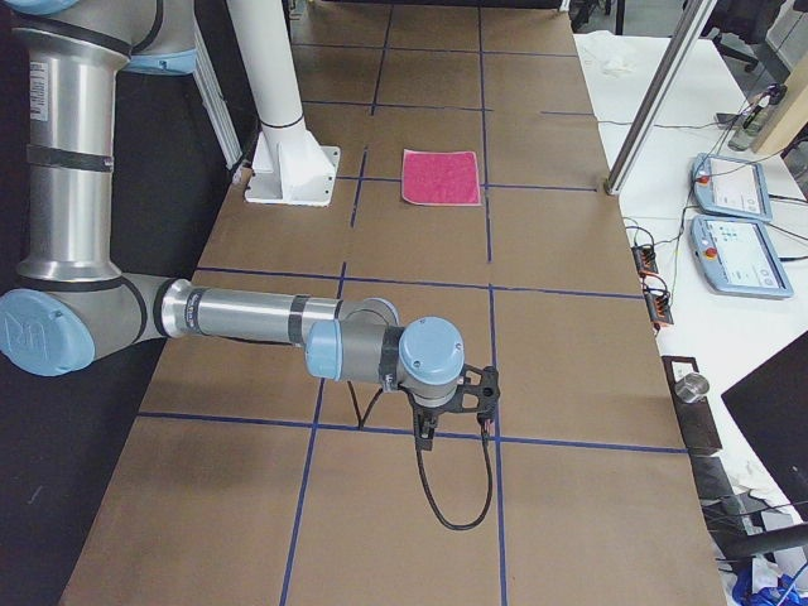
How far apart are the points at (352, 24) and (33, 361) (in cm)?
196.4
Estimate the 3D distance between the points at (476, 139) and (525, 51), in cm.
64.9
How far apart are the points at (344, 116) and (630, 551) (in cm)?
150.3
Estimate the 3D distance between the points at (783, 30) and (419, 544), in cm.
422.2
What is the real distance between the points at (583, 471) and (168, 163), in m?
1.261
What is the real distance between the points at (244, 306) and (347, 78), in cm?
138.7
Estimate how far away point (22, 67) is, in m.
0.735
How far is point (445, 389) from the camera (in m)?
0.594
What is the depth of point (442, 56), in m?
1.905
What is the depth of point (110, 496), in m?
0.937
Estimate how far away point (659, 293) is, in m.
1.292
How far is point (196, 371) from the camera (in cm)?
109.3
